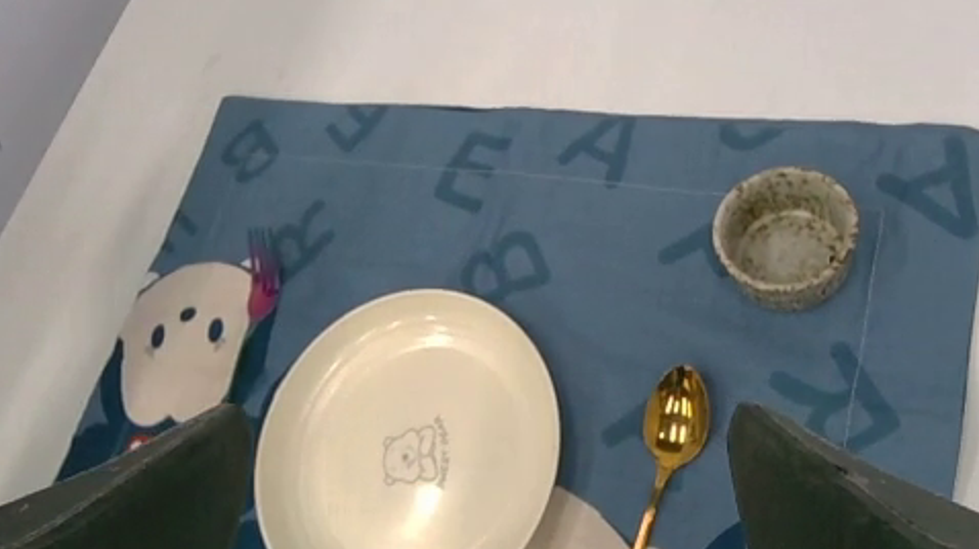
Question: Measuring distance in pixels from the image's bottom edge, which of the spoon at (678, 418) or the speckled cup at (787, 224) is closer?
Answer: The spoon

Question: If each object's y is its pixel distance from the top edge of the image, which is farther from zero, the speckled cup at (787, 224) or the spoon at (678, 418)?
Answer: The spoon

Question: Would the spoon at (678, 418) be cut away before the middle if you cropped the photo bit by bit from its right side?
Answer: Yes

